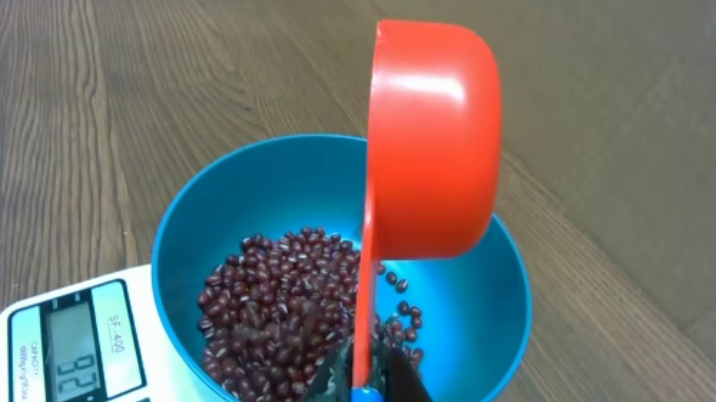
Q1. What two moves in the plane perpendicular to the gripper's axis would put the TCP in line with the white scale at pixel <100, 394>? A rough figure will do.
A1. left 0.13 meters, down 0.10 meters

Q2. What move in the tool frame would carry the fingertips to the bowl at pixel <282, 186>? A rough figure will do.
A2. left 0.06 meters, down 0.03 meters, forward 0.17 meters

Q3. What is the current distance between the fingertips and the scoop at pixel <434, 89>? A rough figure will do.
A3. 0.06 meters

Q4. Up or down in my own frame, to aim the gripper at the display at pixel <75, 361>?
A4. down

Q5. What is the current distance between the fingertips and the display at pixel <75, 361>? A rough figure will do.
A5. 0.21 meters

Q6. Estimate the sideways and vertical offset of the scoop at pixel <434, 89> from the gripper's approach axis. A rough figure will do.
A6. right 0.01 meters, up 0.05 meters

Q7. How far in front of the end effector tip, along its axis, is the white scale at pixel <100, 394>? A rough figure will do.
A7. 0.09 meters

